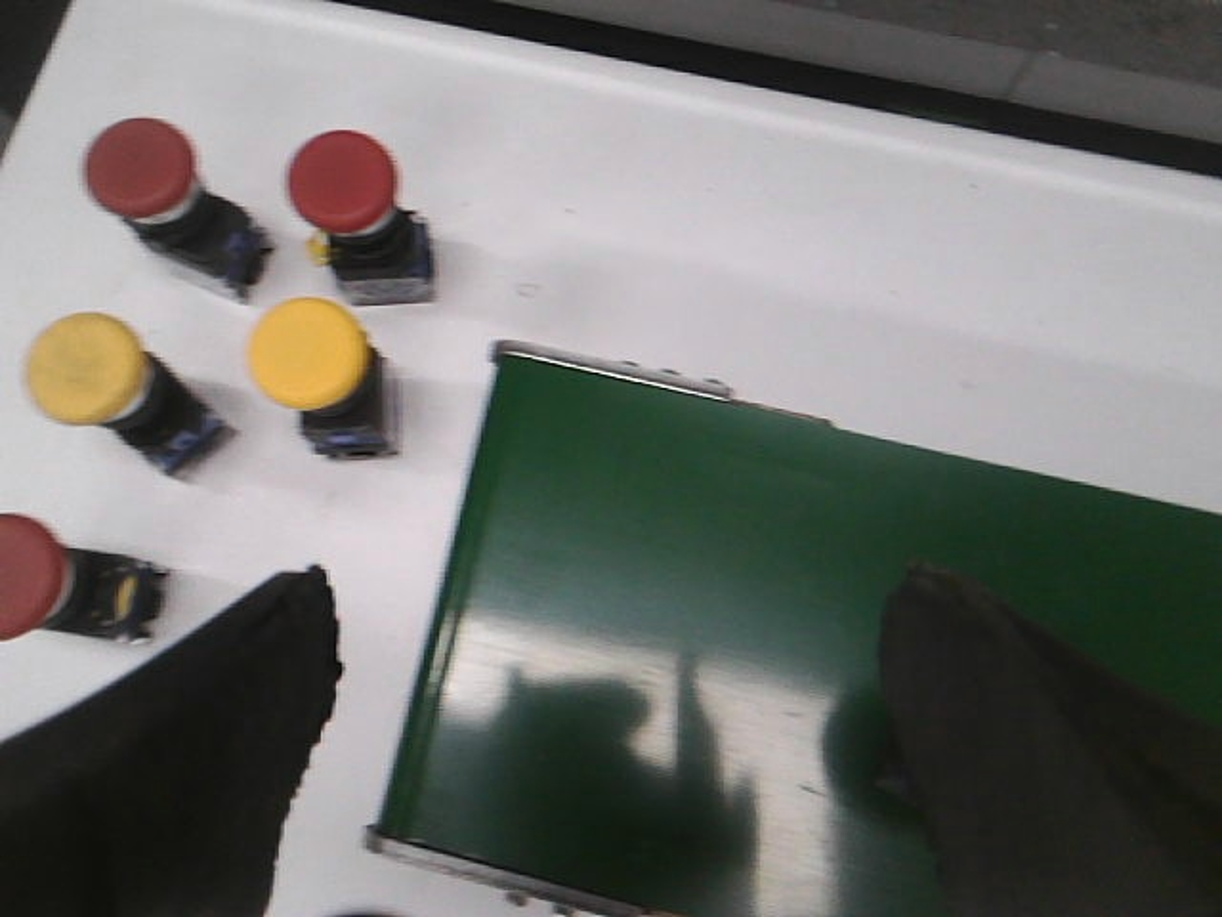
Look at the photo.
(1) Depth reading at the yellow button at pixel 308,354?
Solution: Roughly 29.8 cm.
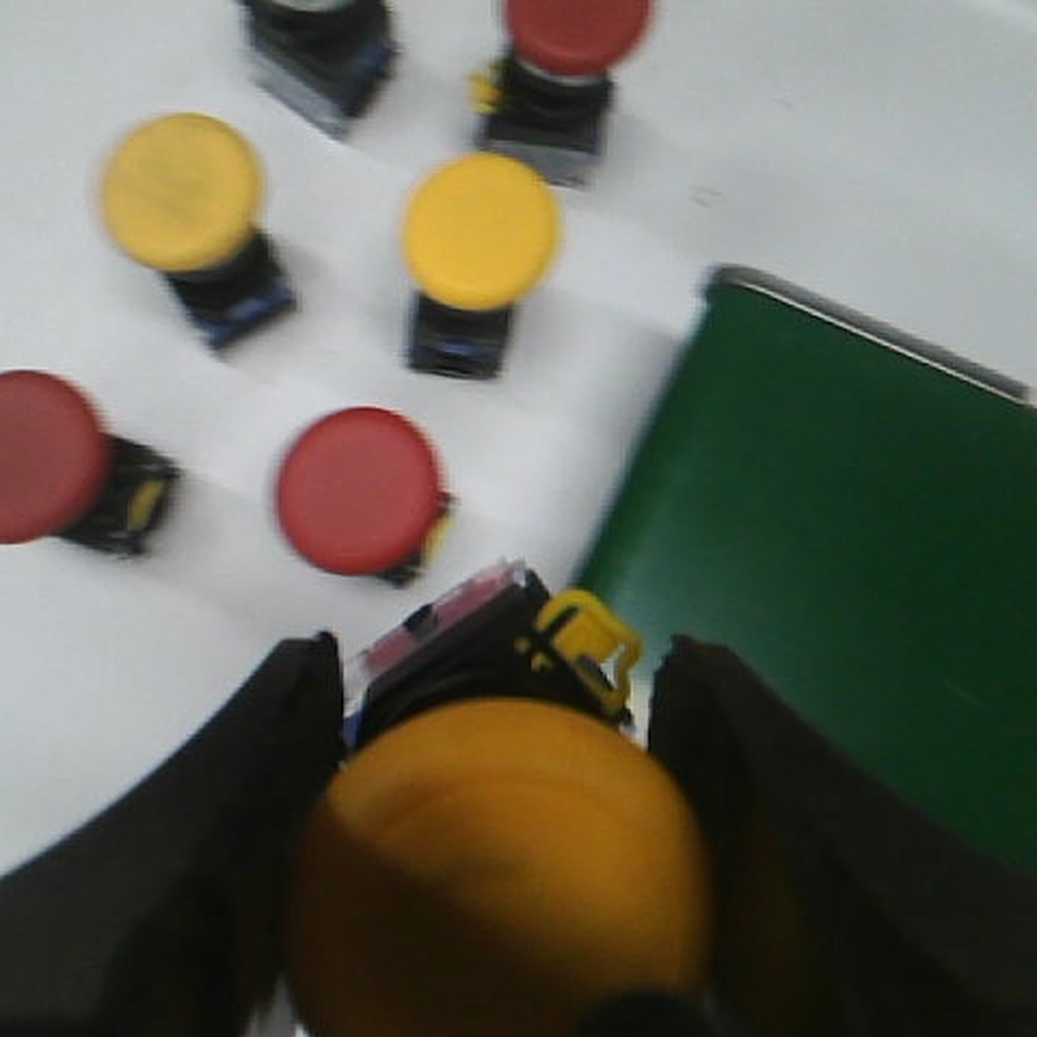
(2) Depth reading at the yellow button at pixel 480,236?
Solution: Roughly 24.5 cm.
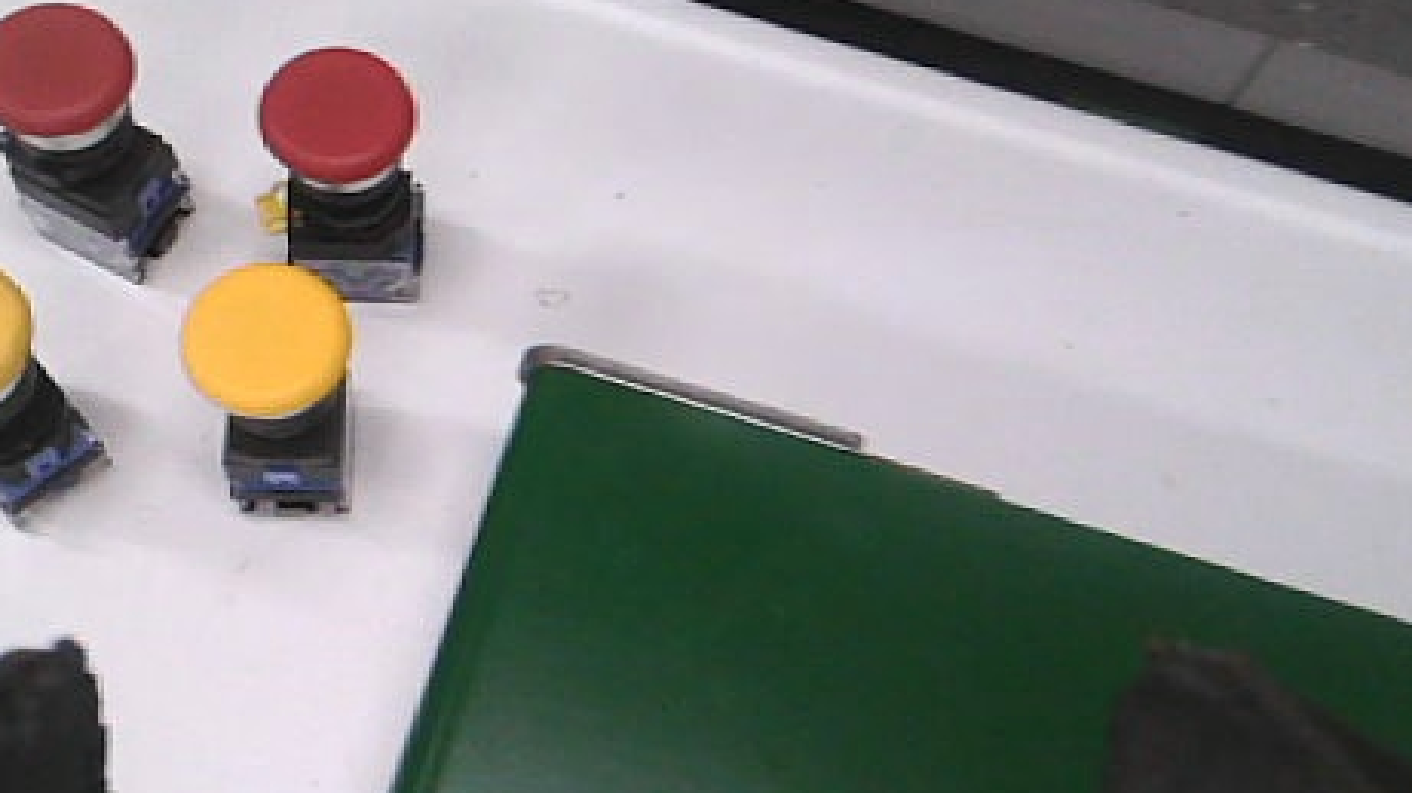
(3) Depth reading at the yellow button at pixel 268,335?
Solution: Roughly 33.4 cm.
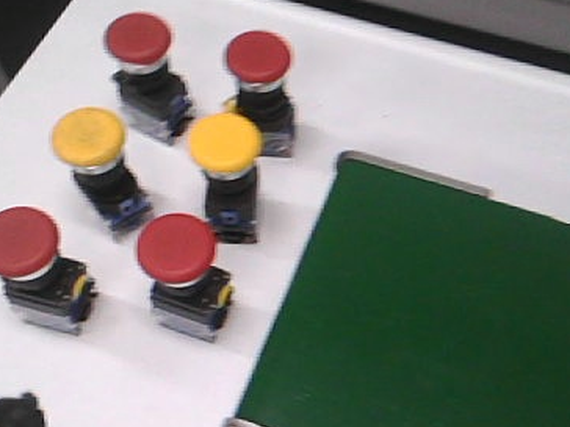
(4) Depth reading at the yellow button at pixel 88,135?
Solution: Roughly 39.3 cm.
